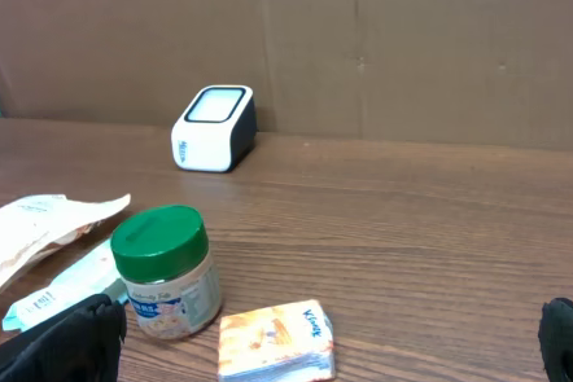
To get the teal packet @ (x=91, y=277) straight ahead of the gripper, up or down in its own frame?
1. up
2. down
2
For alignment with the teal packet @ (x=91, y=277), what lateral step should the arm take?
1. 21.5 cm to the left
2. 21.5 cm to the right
1
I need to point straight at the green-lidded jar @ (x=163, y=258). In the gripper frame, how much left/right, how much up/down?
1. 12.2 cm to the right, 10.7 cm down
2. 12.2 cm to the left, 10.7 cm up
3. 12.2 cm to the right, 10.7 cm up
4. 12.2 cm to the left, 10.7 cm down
4
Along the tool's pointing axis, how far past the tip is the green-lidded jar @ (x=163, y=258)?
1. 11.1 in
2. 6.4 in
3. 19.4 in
2
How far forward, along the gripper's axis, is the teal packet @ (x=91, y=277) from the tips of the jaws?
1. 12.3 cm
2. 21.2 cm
2
